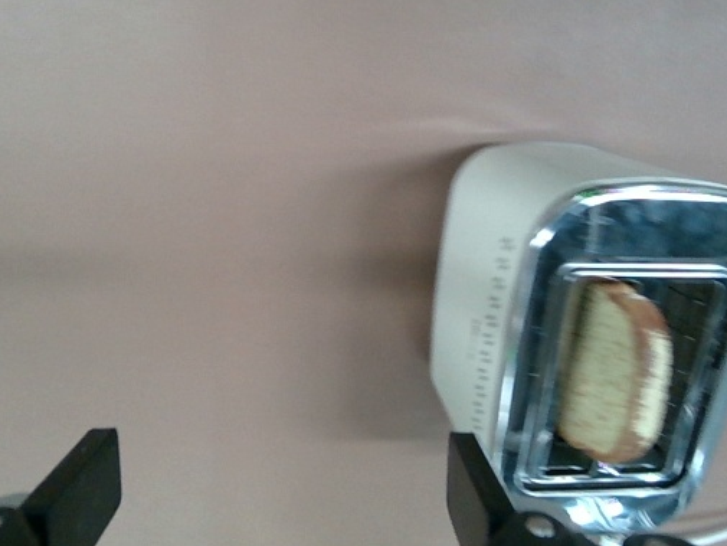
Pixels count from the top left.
Q1. How wide does the bread measure?
(A) 6.6 cm (B) 18.9 cm (C) 31.9 cm (D) 11.1 cm
A1. (A) 6.6 cm

Q2. What's the overall length of the bread?
(A) 10.6 cm (B) 5.4 cm (C) 20.6 cm
A2. (A) 10.6 cm

